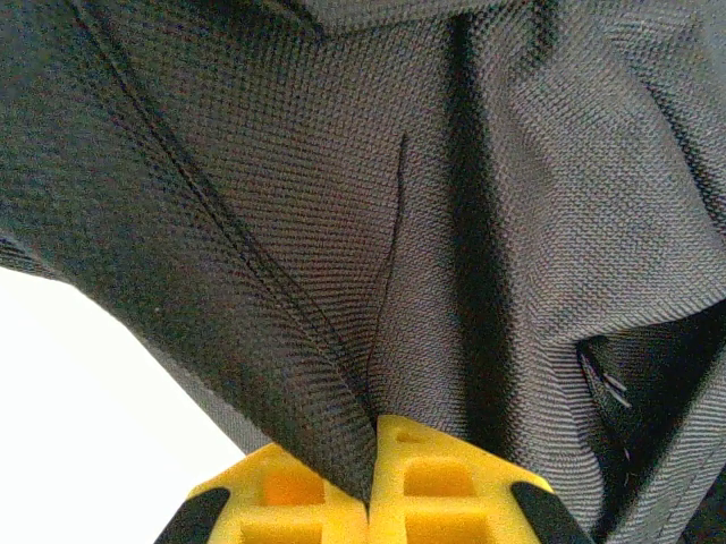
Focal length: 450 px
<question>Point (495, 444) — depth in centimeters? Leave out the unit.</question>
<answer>10.5</answer>
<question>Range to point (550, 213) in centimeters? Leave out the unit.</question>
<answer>10.2</answer>
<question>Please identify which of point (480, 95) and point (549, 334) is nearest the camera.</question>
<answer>point (480, 95)</answer>
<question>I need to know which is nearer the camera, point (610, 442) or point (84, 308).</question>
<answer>point (610, 442)</answer>
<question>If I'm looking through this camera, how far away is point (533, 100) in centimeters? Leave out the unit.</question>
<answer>9.1</answer>
